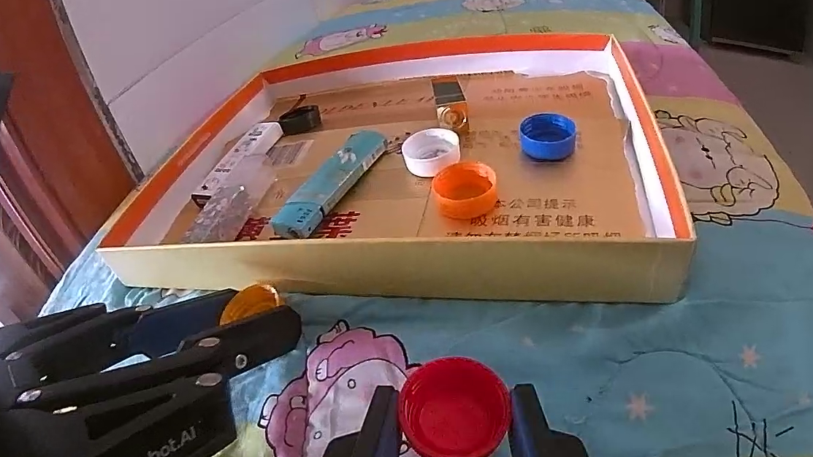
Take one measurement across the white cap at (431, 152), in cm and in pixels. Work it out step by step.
Actual size ≈ 3.1 cm
Edge pixels: (405, 161), (459, 143)
Size in the image = √((459 - 405)² + (161 - 143)²) = 57 px
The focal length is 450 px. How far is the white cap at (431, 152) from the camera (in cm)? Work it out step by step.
Distance from the camera = focal length × actual size / size in the image = 450 × 3.1 / 57 = 24.5 cm
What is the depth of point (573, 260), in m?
0.15
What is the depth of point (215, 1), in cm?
39.3
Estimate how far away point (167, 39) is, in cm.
33.7
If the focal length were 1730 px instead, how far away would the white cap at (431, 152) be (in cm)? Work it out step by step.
Distance from the camera = focal length × actual size / size in the image = 1730 × 3.1 / 57 = 94.1 cm
